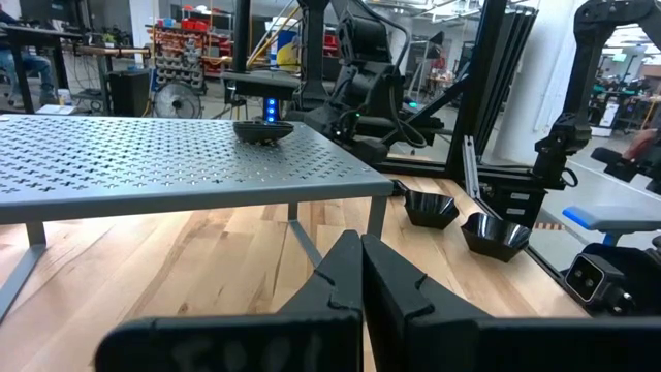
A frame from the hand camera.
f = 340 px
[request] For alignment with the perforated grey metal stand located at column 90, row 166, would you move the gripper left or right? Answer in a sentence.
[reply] Measured against the claw, the perforated grey metal stand located at column 90, row 166 lies left.
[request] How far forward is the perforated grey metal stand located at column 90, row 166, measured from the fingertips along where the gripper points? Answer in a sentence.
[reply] The perforated grey metal stand located at column 90, row 166 lies ahead of the gripper tips, along the gripper axis, by 129 mm.
